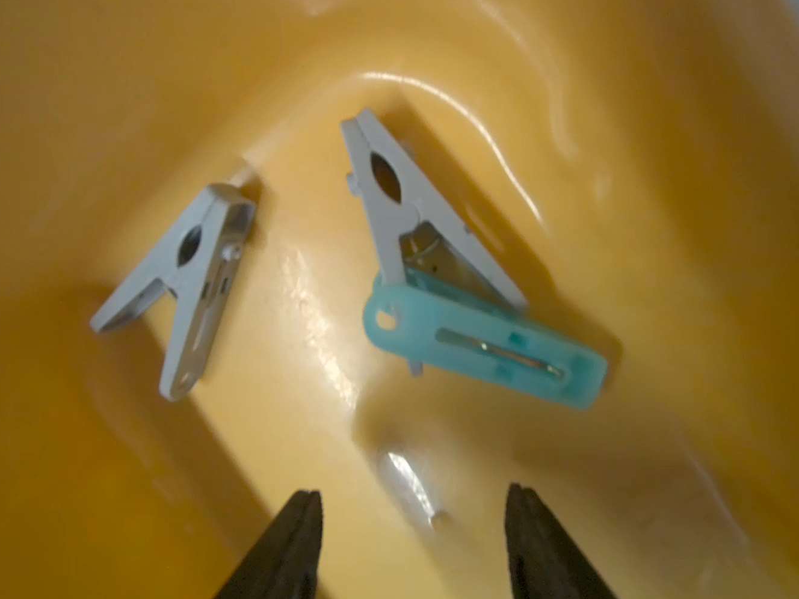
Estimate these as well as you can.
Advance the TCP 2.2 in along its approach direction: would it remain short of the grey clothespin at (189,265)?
No
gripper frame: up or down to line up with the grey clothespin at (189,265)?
To aim directly at the grey clothespin at (189,265), the end effector must shift, in its own frame, up.
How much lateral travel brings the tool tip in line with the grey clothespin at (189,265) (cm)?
5.8 cm left to line up with the grey clothespin at (189,265).
